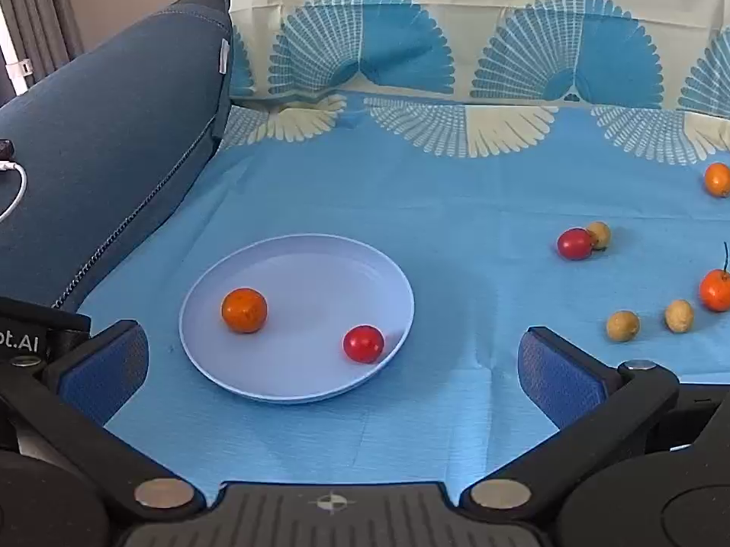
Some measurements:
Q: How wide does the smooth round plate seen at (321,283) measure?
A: The smooth round plate seen at (321,283) has a width of 19.7 cm.
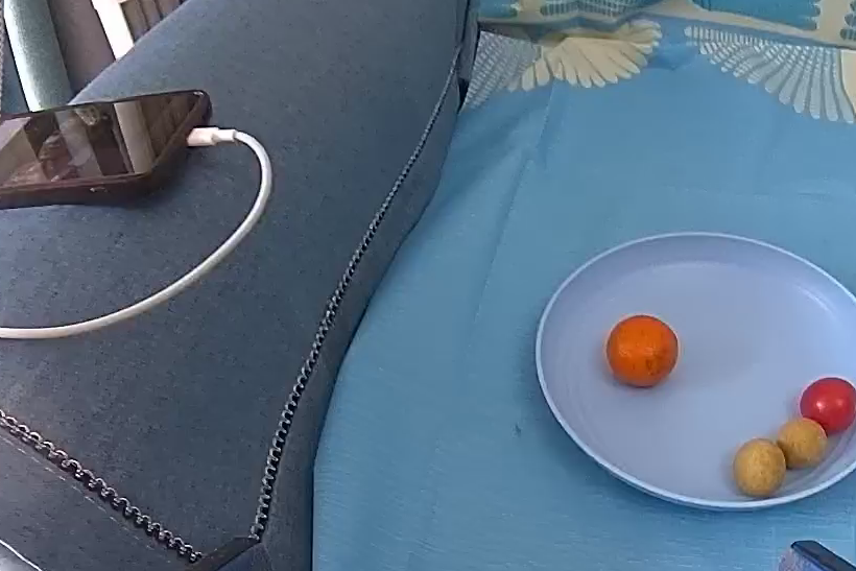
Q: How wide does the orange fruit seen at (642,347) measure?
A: The orange fruit seen at (642,347) has a width of 3.9 cm.
